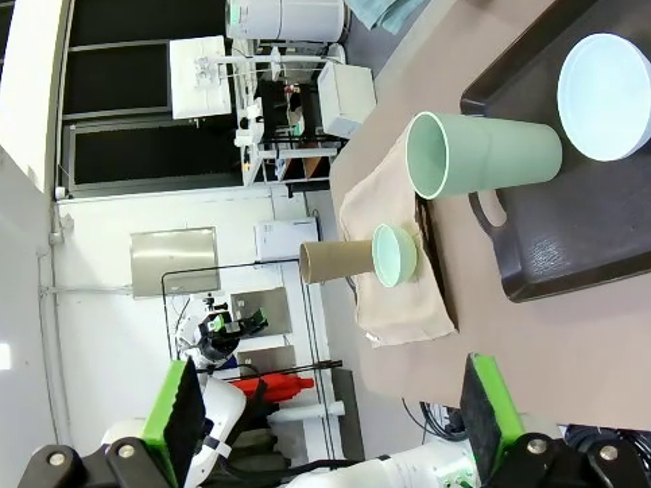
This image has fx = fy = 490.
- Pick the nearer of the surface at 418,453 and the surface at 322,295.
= surface at 418,453
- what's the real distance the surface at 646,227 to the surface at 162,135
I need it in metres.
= 4.53
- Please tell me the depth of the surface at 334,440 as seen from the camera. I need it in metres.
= 4.52
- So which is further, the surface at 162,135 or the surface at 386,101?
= surface at 162,135
